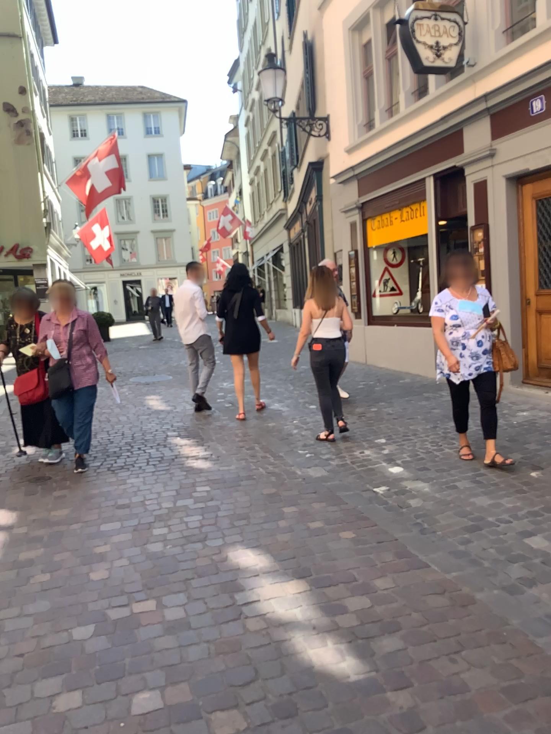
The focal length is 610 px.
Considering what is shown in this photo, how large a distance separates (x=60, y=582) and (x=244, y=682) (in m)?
1.25

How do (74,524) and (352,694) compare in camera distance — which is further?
(74,524)

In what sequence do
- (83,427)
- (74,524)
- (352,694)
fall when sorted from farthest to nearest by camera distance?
1. (83,427)
2. (74,524)
3. (352,694)

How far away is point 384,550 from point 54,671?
1649 millimetres

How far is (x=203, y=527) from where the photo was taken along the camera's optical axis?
11.6ft

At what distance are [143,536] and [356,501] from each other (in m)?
1.34

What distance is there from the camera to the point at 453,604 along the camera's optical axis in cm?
258

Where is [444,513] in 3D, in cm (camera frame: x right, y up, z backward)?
(99, -88, -359)

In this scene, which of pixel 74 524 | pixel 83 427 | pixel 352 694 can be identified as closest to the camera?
pixel 352 694

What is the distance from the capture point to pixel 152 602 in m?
2.69

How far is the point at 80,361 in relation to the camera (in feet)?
16.0

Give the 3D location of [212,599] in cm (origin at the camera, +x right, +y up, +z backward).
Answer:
(-28, -104, -269)

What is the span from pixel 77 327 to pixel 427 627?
3605 mm

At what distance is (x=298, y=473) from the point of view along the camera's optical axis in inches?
178

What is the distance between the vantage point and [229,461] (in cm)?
486

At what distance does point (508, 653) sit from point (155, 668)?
1.29m

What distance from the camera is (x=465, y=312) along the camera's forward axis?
4.34 meters

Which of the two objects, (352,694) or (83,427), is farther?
(83,427)

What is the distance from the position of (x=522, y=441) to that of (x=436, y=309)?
1.23m

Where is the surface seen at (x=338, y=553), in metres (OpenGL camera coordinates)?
(0.32, -0.97, -3.12)

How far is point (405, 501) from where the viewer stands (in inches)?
151

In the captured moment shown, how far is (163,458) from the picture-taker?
499cm
